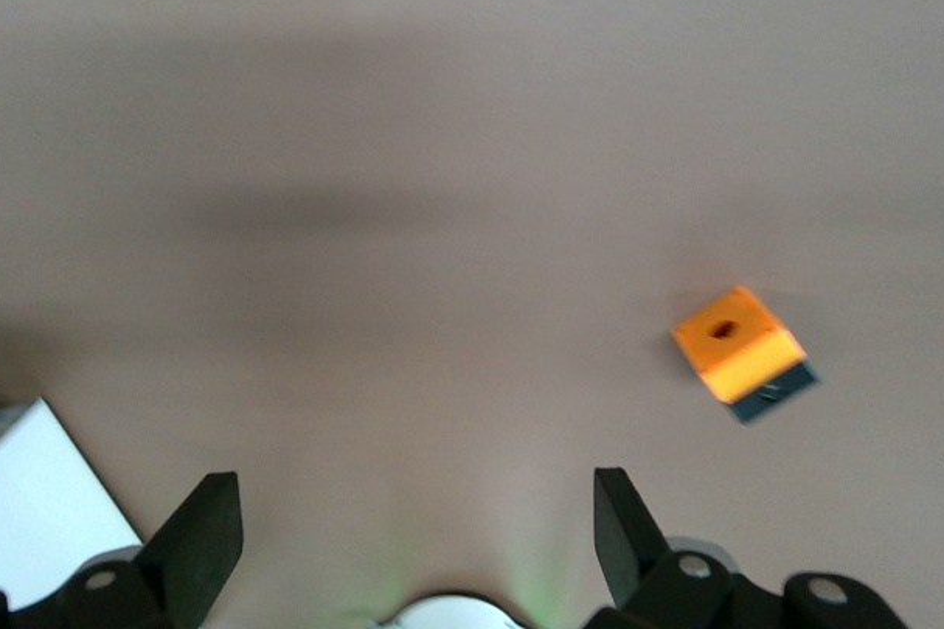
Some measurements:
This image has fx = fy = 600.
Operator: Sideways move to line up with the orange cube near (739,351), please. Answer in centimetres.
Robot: 23.3 cm right, roughly.
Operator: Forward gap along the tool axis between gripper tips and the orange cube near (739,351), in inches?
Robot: 11.6 in.
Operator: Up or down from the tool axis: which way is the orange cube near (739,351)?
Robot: You'd move down.
